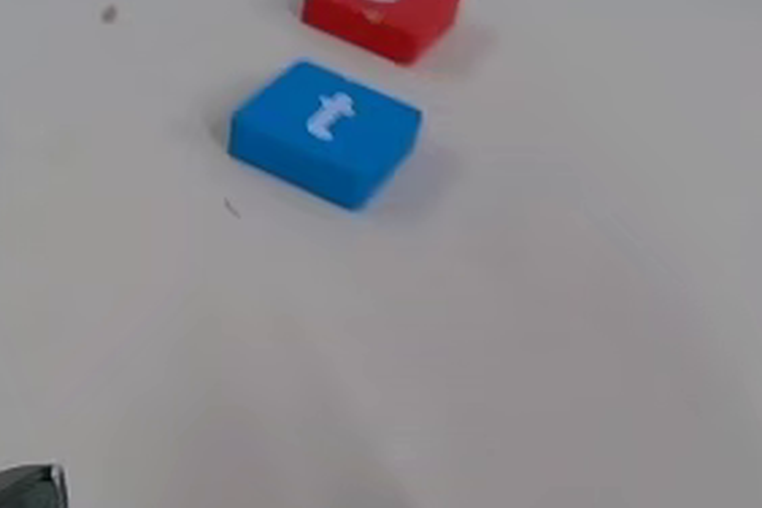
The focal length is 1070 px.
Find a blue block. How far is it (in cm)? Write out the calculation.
Pixel: (314, 128)
Opposite edges: (252, 99), (397, 166)
Size in pixels = √((397 − 252)² + (166 − 99)²) = 160 px
True size ≈ 3.7 cm
Distance = focal length × true size / size in pixels = 1070 × 3.7 / 160 = 24.7 cm
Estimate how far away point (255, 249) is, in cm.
22.5
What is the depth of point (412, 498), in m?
0.19
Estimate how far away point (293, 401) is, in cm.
20.1
